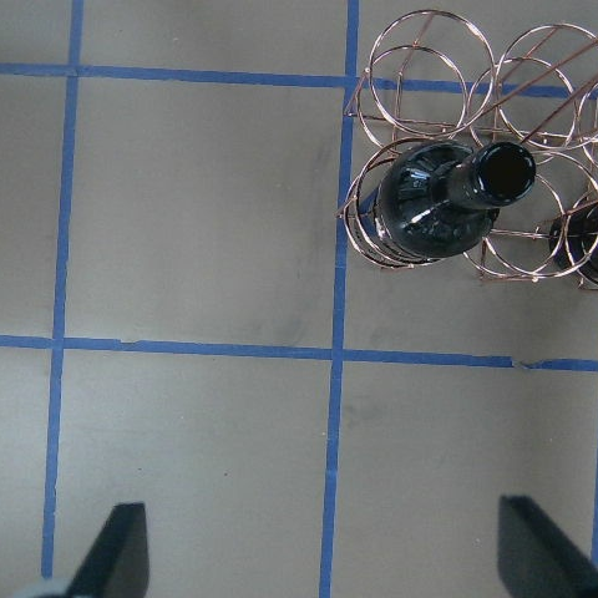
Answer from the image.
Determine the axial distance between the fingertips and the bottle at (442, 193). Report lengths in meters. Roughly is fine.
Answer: Something like 0.15 meters.
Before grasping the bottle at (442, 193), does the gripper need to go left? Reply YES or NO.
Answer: NO.
